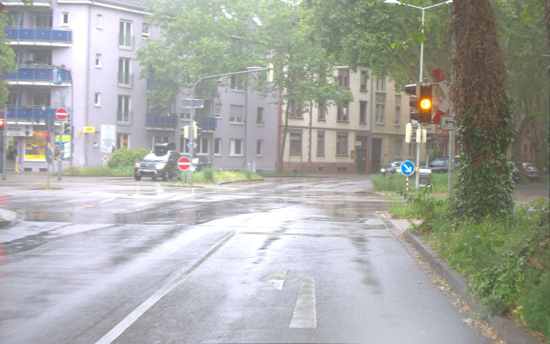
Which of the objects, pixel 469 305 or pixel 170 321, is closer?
pixel 170 321

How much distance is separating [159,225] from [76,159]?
2582cm

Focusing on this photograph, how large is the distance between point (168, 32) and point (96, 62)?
795cm

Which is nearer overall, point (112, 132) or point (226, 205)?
point (226, 205)

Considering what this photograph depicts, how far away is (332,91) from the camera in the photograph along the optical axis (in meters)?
77.7

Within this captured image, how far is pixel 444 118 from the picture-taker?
21.7m

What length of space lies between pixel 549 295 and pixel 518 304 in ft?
4.06

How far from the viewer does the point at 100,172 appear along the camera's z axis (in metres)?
61.0

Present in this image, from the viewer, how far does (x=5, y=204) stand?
23.0 metres

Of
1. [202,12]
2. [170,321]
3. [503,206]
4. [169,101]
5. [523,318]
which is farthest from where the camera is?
[169,101]

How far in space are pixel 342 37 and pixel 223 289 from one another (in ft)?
139

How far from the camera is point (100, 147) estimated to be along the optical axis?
6960cm

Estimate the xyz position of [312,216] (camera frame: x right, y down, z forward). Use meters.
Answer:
(0.97, 1.17, 24.03)

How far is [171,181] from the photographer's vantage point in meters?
45.4

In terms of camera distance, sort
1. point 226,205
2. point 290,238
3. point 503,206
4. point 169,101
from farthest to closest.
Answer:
1. point 169,101
2. point 226,205
3. point 290,238
4. point 503,206

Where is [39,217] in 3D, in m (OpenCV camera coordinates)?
(-5.52, 1.14, 23.14)

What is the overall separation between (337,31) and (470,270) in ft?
138

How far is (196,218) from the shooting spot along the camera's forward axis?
45242 mm

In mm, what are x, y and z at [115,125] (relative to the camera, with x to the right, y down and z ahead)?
(-11383, -3053, 70773)

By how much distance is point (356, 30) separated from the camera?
48869 millimetres

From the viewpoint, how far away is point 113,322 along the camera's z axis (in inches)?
355

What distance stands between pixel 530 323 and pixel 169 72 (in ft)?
198

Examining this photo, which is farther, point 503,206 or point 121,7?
point 121,7
